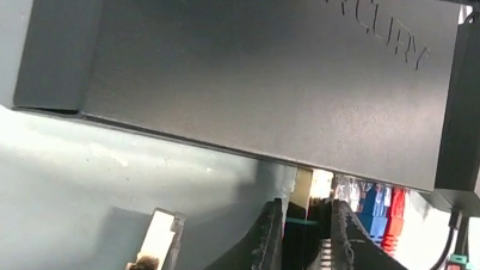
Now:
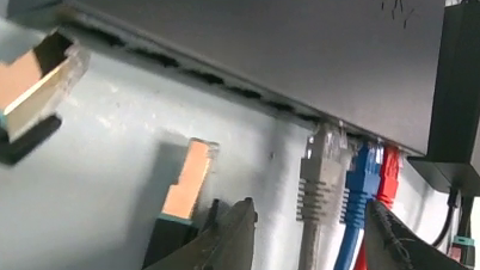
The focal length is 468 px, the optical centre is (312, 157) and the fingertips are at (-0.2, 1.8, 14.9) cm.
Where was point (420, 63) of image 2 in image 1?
[431, 101]
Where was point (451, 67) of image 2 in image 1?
[457, 92]
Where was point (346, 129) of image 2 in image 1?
[357, 179]
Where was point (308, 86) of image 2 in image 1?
[322, 148]
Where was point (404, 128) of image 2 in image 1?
[412, 171]
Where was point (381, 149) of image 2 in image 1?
[389, 190]
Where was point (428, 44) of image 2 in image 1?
[438, 81]
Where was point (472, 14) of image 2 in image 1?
[478, 37]
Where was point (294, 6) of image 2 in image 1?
[310, 68]
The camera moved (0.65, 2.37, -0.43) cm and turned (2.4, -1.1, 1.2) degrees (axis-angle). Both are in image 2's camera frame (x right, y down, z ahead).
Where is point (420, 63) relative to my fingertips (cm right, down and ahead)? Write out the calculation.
In image 1: (431, 101)
Lens distortion: small
With the camera's turn undone = (431, 101) rotated by (-2.4, 1.1, -1.2) degrees = (439, 118)
Shift in y = 118 - 63 = 55 px
Pixels from centre = 118 - 157 = -39 px
Depth = (focal length · move down - pixels from centre · move ahead) / shift = (468 · 2.37 - (-39) · (-0.43)) / 55 = (1109.16 - 16.77) / 55 = 1092.39 / 55 = 19.9 cm
Right of the camera = (x - centre x) · depth / focal length = (420 - 312) · 19.9 / 468 = 4.6 cm
Down from the camera = (y - centre y) · depth / focal length = (63 - 157) · 19.9 / 468 = -4.0 cm
From the fingertips = (right, down, depth) - fingertips = (4.6, -4.0, 19.9) - (-0.2, 1.8, 14.9) = (4.8, -5.8, 5.0) cm
Between the fingers? no
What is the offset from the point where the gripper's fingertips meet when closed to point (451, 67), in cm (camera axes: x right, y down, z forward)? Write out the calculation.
In image 1: (457, 92)
Lens distortion: small
With the camera's turn undone = (457, 92) rotated by (-2.4, 1.1, -1.2) degrees = (465, 108)
Shift in y = 108 - 67 = 41 px
Pixels from centre = 108 - 157 = -49 px
Depth = (focal length · move down - pixels from centre · move ahead) / shift = (468 · 2.37 - (-49) · (-0.43)) / 41 = (1109.16 - 21.07) / 41 = 1088.09 / 41 = 26.5 cm
Right of the camera = (x - centre x) · depth / focal length = (451 - 312) · 26.5 / 468 = 7.9 cm
Down from the camera = (y - centre y) · depth / focal length = (67 - 157) · 26.5 / 468 = -5.1 cm
From the fingertips = (right, down, depth) - fingertips = (7.9, -5.1, 26.5) - (-0.2, 1.8, 14.9) = (8.1, -6.9, 11.6) cm
Between the fingers? no
